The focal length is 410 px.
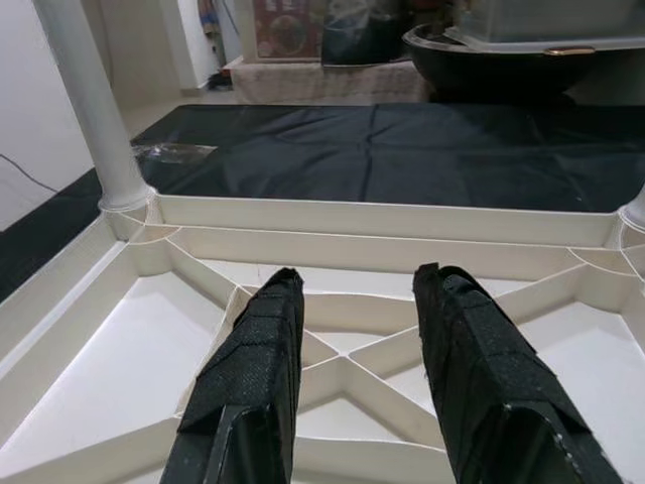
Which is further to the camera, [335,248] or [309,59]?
[309,59]

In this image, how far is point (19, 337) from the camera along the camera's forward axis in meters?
0.280

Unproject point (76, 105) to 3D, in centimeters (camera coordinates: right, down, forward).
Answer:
(-20.8, -10.9, 34.2)

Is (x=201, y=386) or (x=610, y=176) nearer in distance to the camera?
(x=201, y=386)

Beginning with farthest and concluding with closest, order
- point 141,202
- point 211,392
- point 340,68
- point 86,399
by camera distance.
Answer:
point 340,68, point 141,202, point 86,399, point 211,392

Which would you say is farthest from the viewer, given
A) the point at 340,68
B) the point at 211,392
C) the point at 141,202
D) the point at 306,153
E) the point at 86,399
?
the point at 340,68

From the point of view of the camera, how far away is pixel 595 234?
33.8cm

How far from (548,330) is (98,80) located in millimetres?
396

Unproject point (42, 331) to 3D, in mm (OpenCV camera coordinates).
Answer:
(-191, 66, 277)

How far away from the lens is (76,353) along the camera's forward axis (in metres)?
0.284

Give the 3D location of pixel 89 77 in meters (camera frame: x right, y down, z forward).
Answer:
(-0.190, -0.128, 0.330)

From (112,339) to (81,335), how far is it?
0.021m

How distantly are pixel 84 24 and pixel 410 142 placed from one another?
42.6 cm

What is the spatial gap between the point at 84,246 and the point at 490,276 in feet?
1.103

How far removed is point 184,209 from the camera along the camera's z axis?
0.397 meters

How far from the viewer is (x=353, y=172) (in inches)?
20.70

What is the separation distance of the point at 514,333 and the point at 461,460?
0.080ft

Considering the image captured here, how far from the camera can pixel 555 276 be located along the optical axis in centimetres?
28.7

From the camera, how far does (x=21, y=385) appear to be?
25.4 centimetres

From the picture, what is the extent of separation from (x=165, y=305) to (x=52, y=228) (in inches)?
8.83

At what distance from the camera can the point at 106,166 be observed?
0.368m

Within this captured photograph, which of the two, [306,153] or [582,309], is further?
[306,153]

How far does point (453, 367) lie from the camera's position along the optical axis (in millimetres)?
75
